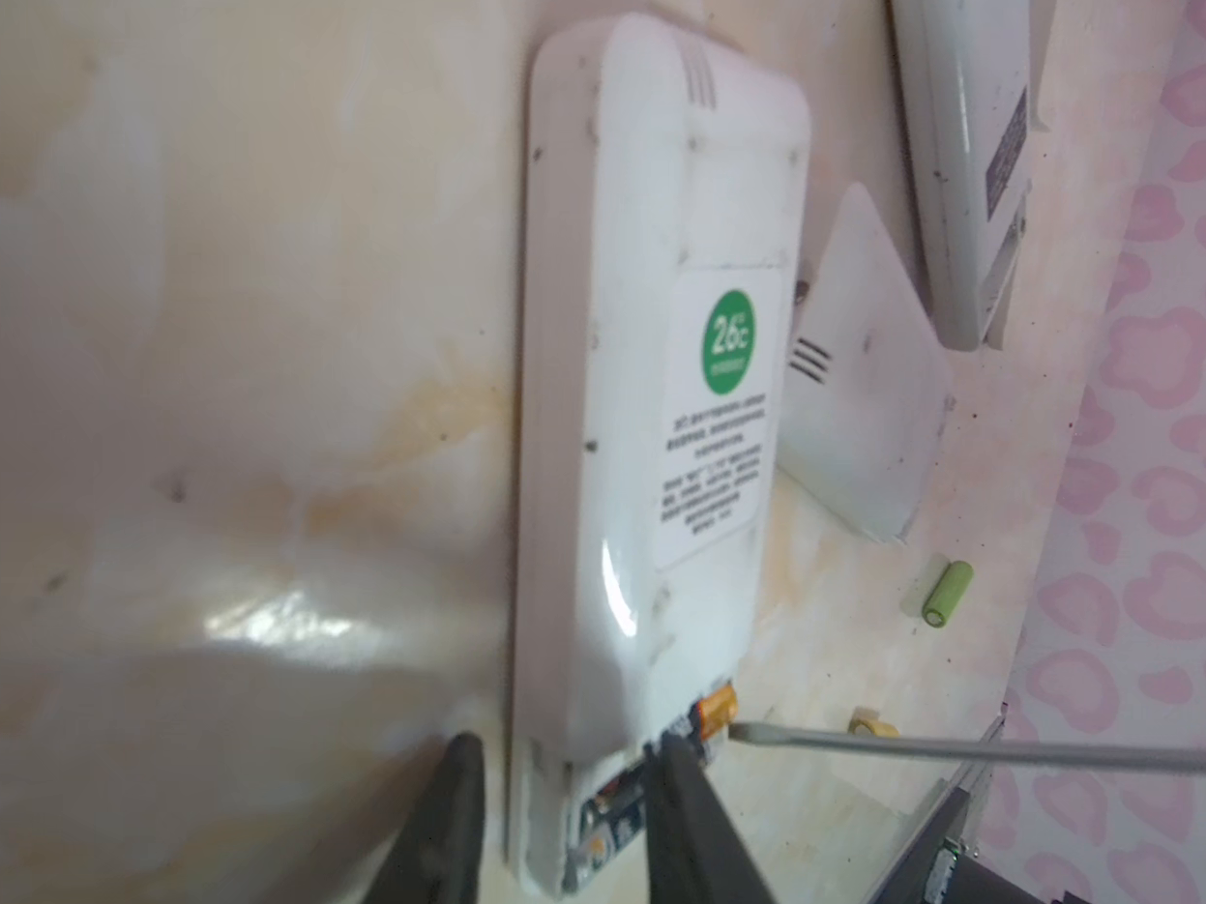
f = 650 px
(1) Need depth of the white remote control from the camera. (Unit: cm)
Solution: 8.8 cm
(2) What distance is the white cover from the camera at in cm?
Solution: 14.2 cm
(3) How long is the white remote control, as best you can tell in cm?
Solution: 11.9 cm
